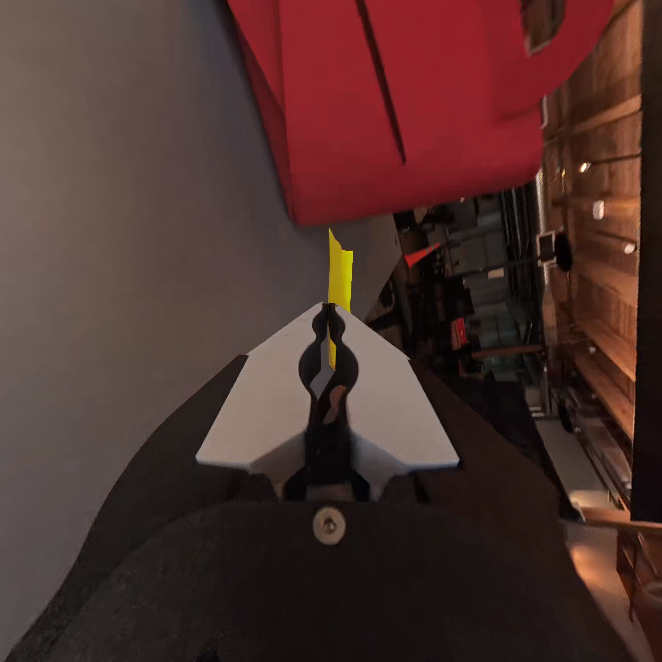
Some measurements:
In terms of distance to the camera, between the spot at [600, 148] and the spot at [152, 374] the larger belongs to the spot at [600, 148].
The distance between the lens and the spot at [139, 533] is 0.05m.
Between the spot at [381, 33] and the spot at [152, 374], the distance is 0.31m.
The nearer to the camera, of the spot at [14, 120] and the spot at [381, 33], is the spot at [14, 120].
The image puts the spot at [11, 111] at a depth of 0.13m.
